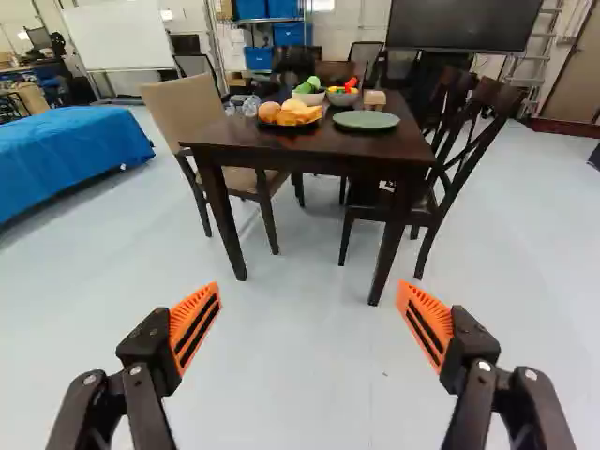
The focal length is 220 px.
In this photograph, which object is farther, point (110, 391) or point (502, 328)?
point (502, 328)

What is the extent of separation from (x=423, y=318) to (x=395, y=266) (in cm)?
112.1

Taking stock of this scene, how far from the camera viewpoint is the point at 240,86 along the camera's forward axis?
150.88 inches

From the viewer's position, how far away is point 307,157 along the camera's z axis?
0.649m

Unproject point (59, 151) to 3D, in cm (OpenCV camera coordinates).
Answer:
(-177.2, -59.1, 154.0)

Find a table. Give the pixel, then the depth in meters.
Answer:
[314, 144], 0.674 meters

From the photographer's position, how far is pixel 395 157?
591 mm

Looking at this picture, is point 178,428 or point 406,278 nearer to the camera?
point 178,428

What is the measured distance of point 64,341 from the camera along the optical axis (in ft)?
3.007

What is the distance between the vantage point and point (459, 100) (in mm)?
1046

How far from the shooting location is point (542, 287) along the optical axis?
109.2 centimetres

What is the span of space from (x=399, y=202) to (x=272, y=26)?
12.612 feet

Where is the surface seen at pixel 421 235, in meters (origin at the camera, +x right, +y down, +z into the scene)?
(0.697, 0.009, 1.376)

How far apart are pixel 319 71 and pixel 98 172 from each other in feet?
6.392

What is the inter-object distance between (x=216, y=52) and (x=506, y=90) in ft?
15.618

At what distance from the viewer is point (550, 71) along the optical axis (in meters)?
3.087

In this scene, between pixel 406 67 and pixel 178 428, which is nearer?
pixel 178 428

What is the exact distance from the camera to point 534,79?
3.193 metres
